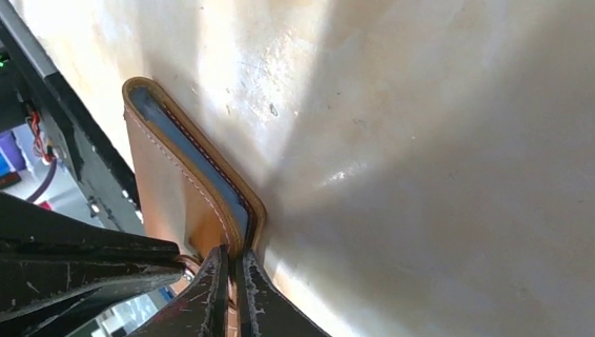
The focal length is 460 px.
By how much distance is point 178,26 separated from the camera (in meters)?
0.135

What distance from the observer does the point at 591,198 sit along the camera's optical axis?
6.6 centimetres

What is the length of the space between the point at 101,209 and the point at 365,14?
12.87 inches

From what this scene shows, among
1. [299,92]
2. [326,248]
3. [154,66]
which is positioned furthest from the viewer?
[154,66]

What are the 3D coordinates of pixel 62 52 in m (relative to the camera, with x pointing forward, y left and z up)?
(0.259, 0.140, 0.069)

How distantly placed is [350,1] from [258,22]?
29 mm

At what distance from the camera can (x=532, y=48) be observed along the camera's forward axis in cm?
6.3

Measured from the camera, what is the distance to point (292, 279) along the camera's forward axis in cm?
14.9

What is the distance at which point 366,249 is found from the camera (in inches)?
4.35

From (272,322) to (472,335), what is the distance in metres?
0.042

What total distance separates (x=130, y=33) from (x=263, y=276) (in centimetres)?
10.7

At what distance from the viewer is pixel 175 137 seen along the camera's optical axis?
15.4cm

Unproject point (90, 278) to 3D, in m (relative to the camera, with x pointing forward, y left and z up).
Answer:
(0.132, 0.064, -0.034)

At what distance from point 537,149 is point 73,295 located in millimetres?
123

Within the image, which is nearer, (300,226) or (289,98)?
(289,98)

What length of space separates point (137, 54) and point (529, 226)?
0.145 m

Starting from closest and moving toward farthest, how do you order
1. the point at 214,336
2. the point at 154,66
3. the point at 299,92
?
the point at 214,336 → the point at 299,92 → the point at 154,66

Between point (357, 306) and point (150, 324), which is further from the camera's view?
point (357, 306)

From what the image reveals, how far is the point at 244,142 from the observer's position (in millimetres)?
134

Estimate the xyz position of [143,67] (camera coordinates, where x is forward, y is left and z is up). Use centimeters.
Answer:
(16.9, 5.9, 3.8)

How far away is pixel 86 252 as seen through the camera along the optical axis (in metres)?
0.136

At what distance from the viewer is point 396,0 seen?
7.5cm

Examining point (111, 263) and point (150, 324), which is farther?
point (111, 263)
